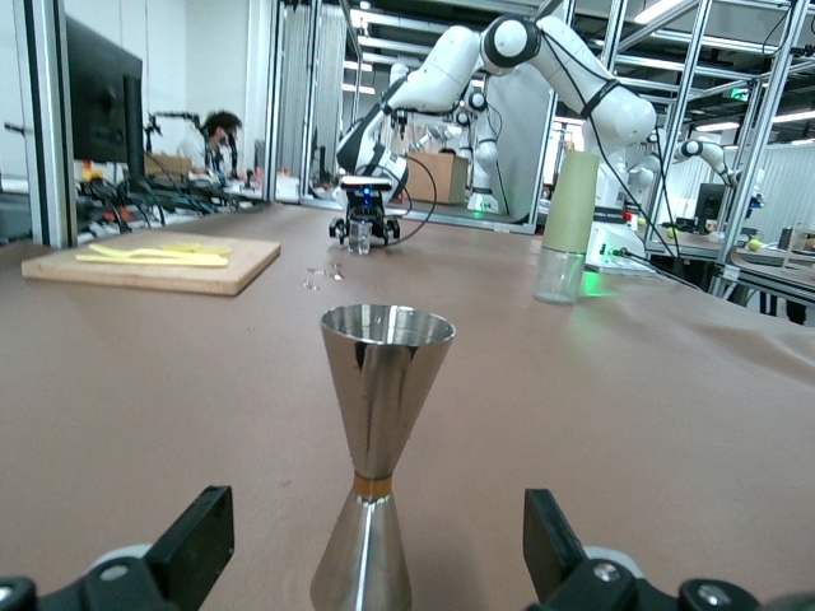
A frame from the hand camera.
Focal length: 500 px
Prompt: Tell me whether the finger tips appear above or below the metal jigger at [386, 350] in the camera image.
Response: below

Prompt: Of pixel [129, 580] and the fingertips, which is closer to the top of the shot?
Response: the fingertips

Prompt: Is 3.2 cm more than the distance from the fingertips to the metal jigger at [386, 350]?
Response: no

